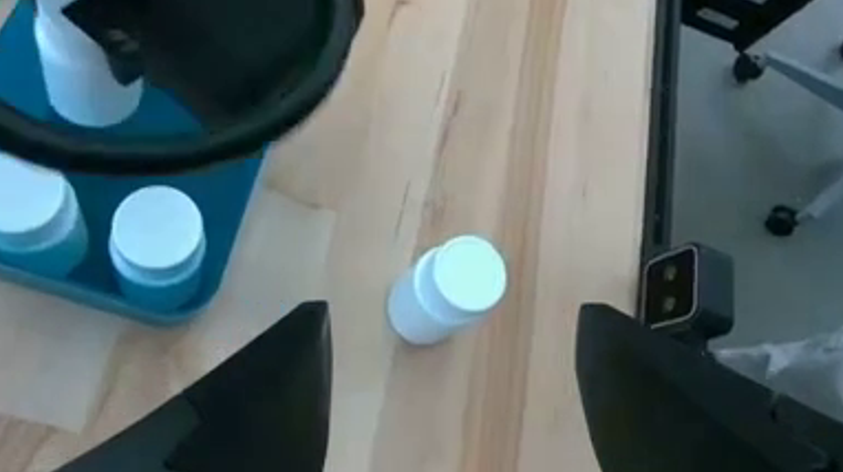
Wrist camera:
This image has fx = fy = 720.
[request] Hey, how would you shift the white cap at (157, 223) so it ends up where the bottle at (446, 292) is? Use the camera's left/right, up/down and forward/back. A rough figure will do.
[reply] Right 119 millimetres; down 31 millimetres; forward 32 millimetres
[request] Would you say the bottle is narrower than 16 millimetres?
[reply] No
